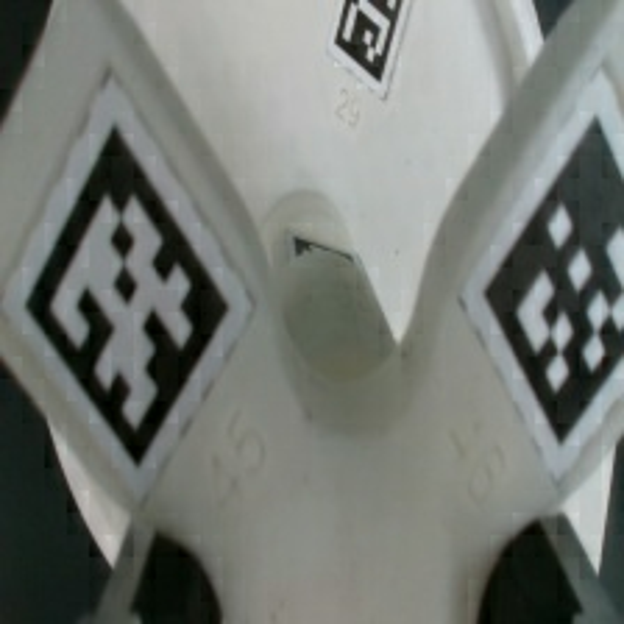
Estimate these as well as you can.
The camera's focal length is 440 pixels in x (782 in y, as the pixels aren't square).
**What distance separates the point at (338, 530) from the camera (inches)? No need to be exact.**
3 in.

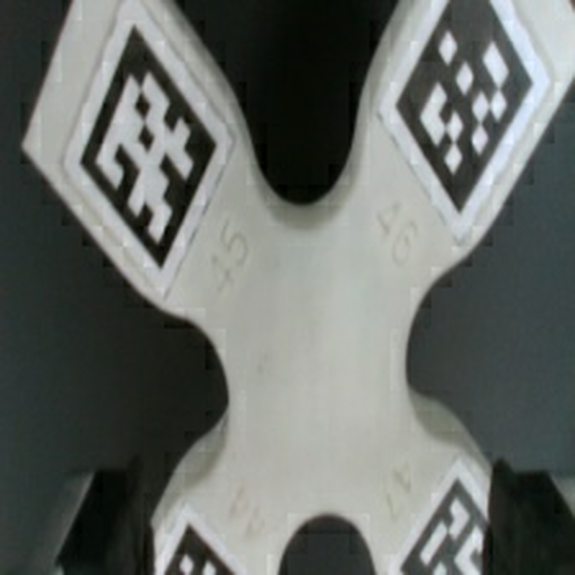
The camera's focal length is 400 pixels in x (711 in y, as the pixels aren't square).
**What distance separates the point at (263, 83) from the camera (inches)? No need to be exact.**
4 in.

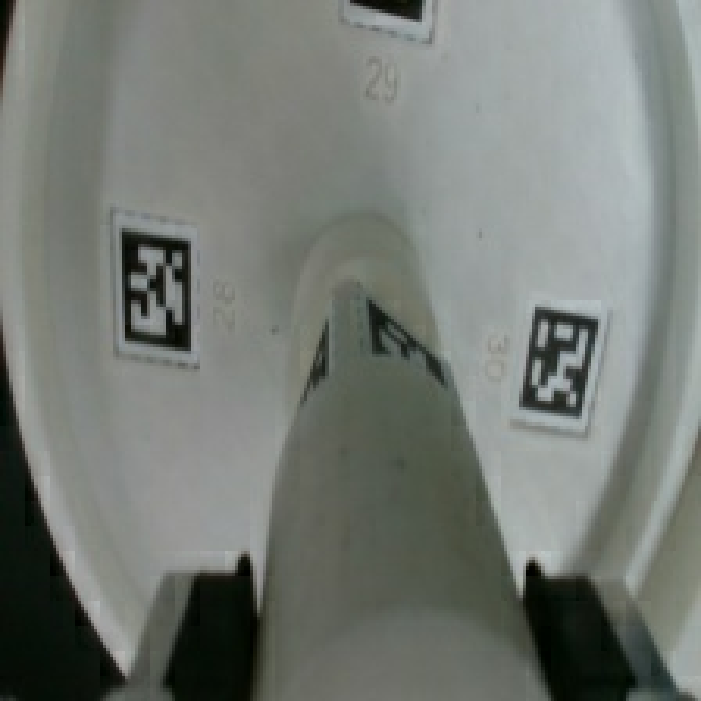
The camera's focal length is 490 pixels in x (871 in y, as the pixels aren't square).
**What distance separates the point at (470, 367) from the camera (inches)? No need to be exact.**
6 in.

